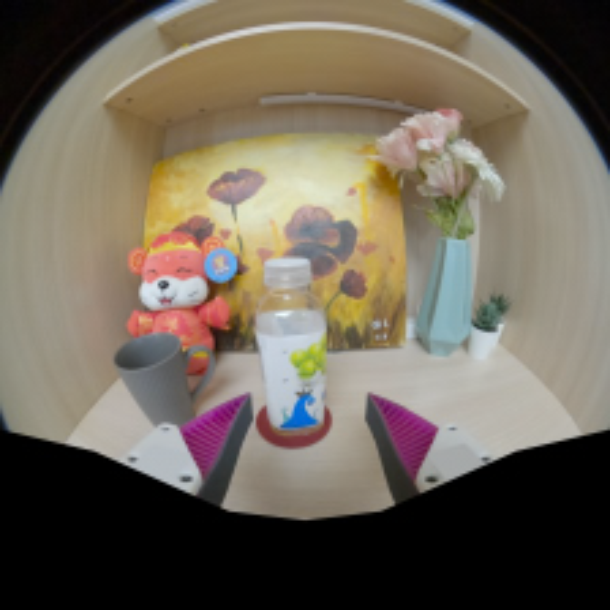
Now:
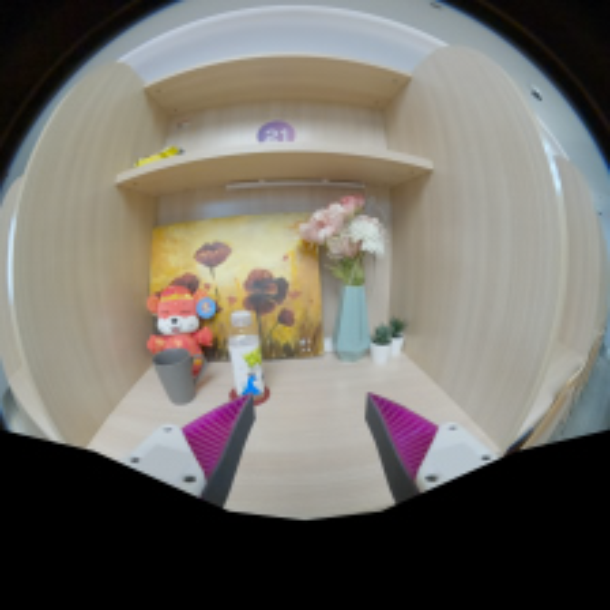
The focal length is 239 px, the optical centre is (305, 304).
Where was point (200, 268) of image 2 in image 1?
[215, 207]
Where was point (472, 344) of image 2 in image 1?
[601, 335]
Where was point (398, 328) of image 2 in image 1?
[501, 309]
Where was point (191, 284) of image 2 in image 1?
[201, 231]
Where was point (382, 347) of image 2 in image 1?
[488, 335]
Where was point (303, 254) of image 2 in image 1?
[379, 189]
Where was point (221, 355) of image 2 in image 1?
[246, 342]
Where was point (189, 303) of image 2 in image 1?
[191, 257]
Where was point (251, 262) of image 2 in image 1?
[298, 197]
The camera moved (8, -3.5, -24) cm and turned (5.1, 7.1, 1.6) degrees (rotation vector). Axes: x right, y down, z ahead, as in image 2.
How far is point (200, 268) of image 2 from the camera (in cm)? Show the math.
In image 1: (215, 207)
Lens distortion: too large to triangulate
Estimated depth ≈ 61.1 cm
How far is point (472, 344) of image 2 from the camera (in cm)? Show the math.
In image 1: (601, 335)
Lens distortion: too large to triangulate
Estimated depth ≈ 36.3 cm
